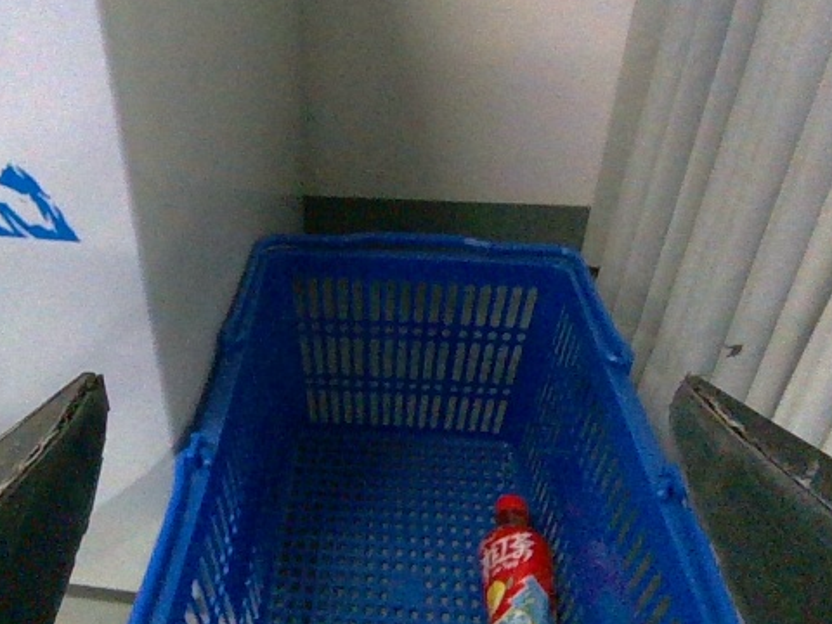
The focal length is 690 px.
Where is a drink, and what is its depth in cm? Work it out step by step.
Position in the image: (517, 578)
Endpoints: (482, 576), (551, 572)
Span in pixels = sqrt((551 - 482)^2 + (576 - 572)^2) = 69 px
True span: about 6.3 cm
Depth = focal length * true span / span in pixels = 690 * 6.3 / 69 = 63.0 cm
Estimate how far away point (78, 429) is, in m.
0.088
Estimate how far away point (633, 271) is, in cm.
88.0
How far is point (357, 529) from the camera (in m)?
0.708
